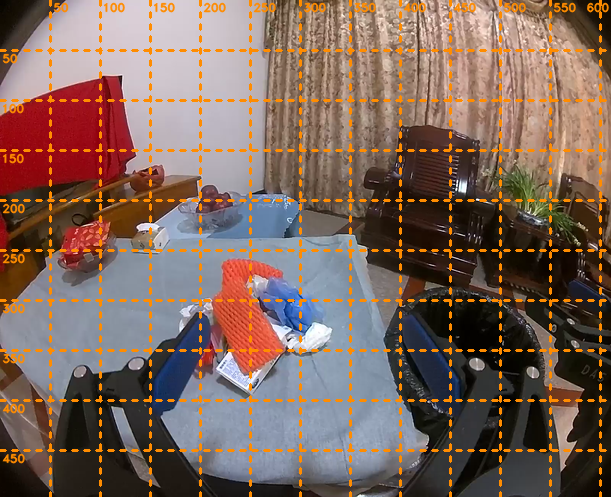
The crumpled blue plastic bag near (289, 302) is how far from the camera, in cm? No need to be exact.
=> about 36 centimetres
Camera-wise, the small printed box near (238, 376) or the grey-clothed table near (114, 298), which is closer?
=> the small printed box
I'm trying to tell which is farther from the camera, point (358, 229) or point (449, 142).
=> point (358, 229)
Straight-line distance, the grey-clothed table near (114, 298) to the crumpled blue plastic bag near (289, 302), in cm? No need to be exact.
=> about 47 centimetres
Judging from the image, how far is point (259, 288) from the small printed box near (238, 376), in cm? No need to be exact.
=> about 14 centimetres
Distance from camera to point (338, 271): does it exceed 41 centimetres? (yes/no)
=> yes
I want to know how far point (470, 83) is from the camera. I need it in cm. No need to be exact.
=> about 124 centimetres
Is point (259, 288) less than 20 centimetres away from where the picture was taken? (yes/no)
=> no
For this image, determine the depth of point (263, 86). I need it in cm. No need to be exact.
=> about 223 centimetres
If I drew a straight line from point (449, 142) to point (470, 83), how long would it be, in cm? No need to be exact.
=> about 66 centimetres
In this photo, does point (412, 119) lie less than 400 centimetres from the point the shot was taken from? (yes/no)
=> yes
